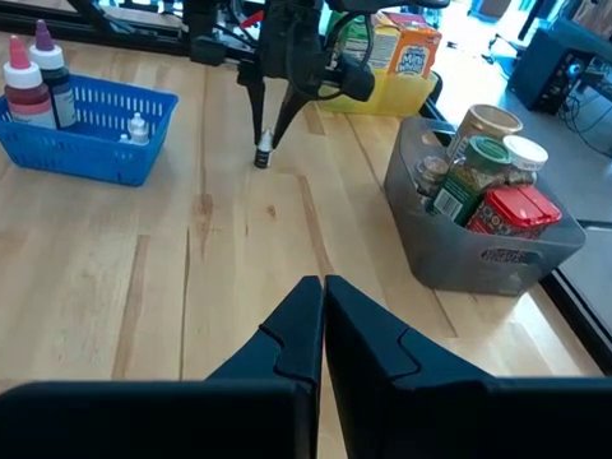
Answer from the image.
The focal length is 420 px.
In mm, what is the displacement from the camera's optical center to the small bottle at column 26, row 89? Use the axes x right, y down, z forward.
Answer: -231, -119, 358
